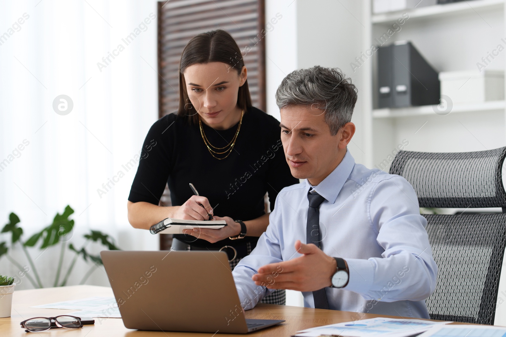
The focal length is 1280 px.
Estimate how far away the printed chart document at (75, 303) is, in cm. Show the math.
Endpoints: (33, 307), (113, 296)
Physical size ≈ 21.6 cm
Size in pixels = sqrt((113 - 33)^2 + (307 - 296)^2) = 81 px
Depth = focal length * physical size / size in pixels = 1280 * 21.6 / 81 = 341.3 cm
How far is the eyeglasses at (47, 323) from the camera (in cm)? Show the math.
Endpoints: (21, 326), (80, 320)
Physical size ≈ 14.7 cm
Size in pixels = sqrt((80 - 21)^2 + (326 - 320)^2) = 59 px
Depth = focal length * physical size / size in pixels = 1280 * 14.7 / 59 = 318.9 cm
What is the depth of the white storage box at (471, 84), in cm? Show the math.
Endpoints: (440, 88), (504, 84)
Physical size ≈ 22.7 cm
Size in pixels = sqrt((504 - 440)^2 + (88 - 84)^2) = 64 px
Depth = focal length * physical size / size in pixels = 1280 * 22.7 / 64 = 454.0 cm
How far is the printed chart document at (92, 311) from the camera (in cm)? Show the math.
Endpoints: (68, 314), (115, 302)
Physical size ≈ 12.6 cm
Size in pixels = sqrt((115 - 68)^2 + (314 - 302)^2) = 49 px
Depth = focal length * physical size / size in pixels = 1280 * 12.6 / 49 = 329.1 cm
